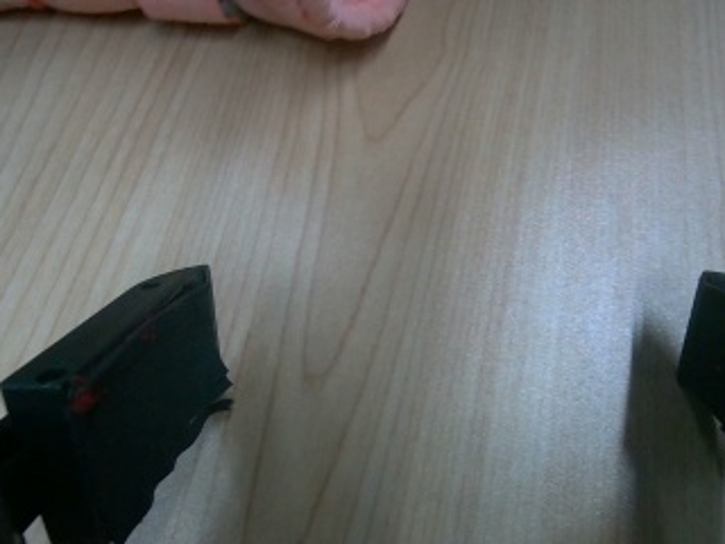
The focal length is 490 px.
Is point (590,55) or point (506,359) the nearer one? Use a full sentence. Of point (506,359) and point (590,55), the one nearer the lens is point (506,359).
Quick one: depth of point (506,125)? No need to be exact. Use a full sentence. From where the picture was taken, point (506,125) is about 118mm away.
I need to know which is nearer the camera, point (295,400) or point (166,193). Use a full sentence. In this photo, of point (295,400) and point (166,193), the one closer to the camera is point (295,400).
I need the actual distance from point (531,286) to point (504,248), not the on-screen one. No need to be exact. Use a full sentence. From point (531,286) to point (504,248) it is 10mm.
